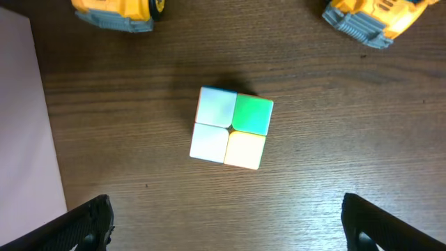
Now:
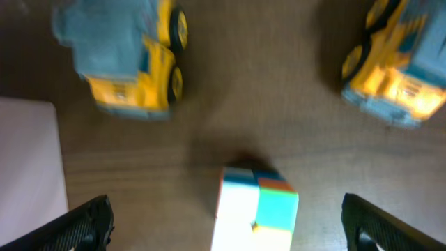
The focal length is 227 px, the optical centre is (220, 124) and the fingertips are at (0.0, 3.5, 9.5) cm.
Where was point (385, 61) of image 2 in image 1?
out of view
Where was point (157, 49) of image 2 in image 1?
out of view
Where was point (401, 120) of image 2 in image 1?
[375, 42]
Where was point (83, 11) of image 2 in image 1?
out of view
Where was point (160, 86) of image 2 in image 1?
out of view
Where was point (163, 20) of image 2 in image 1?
out of view
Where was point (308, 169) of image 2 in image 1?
[285, 94]
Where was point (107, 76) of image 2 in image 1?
out of view
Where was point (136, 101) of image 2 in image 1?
[117, 7]
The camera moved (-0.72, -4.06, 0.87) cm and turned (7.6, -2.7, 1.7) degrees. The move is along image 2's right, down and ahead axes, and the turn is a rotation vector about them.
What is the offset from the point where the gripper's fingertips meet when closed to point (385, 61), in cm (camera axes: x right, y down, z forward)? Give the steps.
Same point in image 1: out of view, so can't triangulate
Depth ≈ 14.2 cm
Right of the camera ≈ 10.5 cm
Down from the camera ≈ -4.0 cm
From the fingertips = (right, down, depth) - fingertips = (10.5, -4.0, 14.2) - (0.0, 3.5, 9.5) = (10.5, -7.5, 4.7) cm
Would closing now pinch that exact spot? no
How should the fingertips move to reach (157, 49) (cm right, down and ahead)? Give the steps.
Same point in image 1: out of view, so can't triangulate
Depth ≈ 15.0 cm
Right of the camera = (x - centre x) × depth / focal length = (157 - 220) × 15.0 / 227 = -4.2 cm
Down from the camera = (y - centre y) × depth / focal length = (49 - 124) × 15.0 / 227 = -5.0 cm
From the fingertips = (right, down, depth) - fingertips = (-4.2, -5.0, 15.0) - (0.0, 3.5, 9.5) = (-4.2, -8.5, 5.5) cm
Would closing now pinch that exact spot? no
